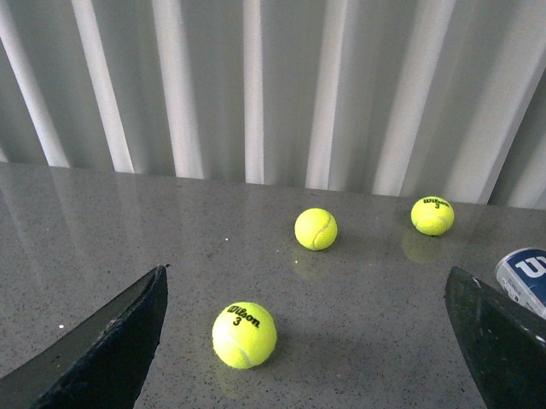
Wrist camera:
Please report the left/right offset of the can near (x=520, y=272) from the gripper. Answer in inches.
10 right

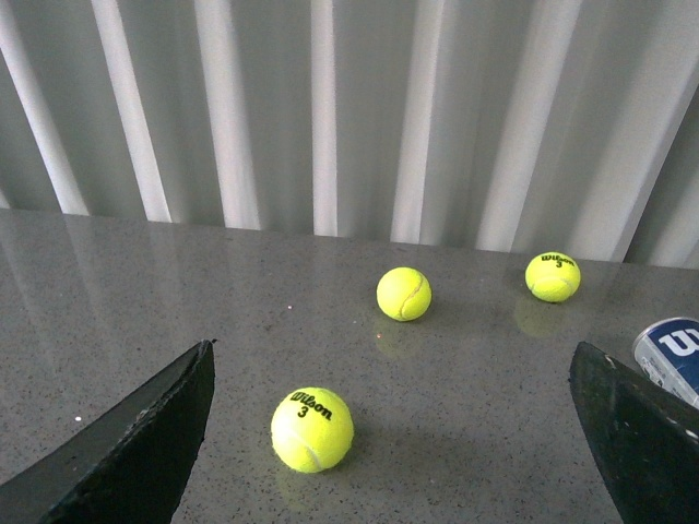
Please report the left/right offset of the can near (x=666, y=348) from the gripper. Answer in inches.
10 right

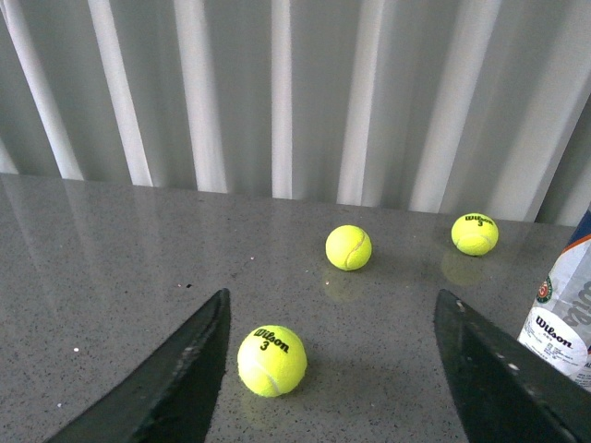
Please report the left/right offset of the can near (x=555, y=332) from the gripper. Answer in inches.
9 right

